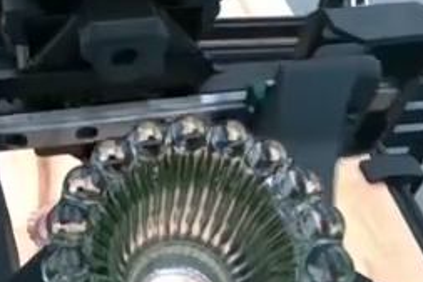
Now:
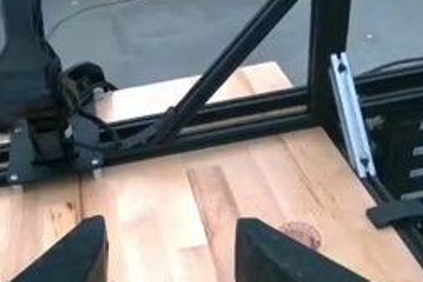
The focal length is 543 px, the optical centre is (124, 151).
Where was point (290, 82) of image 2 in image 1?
[289, 10]
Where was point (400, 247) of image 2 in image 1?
[391, 208]
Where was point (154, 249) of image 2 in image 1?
hidden
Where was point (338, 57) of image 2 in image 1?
out of view
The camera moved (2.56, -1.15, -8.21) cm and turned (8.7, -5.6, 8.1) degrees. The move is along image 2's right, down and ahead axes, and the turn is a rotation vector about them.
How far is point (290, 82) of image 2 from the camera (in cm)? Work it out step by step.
In image 1: (289, 10)
Lens distortion: small
Corrected for the turn = (289, 10) rotated by (-8.7, 5.6, -8.1) degrees = (327, 67)
Parallax in x = 327 - 290 = 37 px
Pixels from centre = 327 - 124 = 203 px
Depth = (focal length × move right - pixels from centre × move ahead) / parallax = (543 × 2.56 - 203 × (-8.21)) / 37 = (1390.08 - (-1666.63)) / 37 = 3056.71 / 37 = 82.6 cm
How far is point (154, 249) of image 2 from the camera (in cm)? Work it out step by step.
In image 1: hidden, so can't triangulate
Depth by eye ≈ 59.9 cm
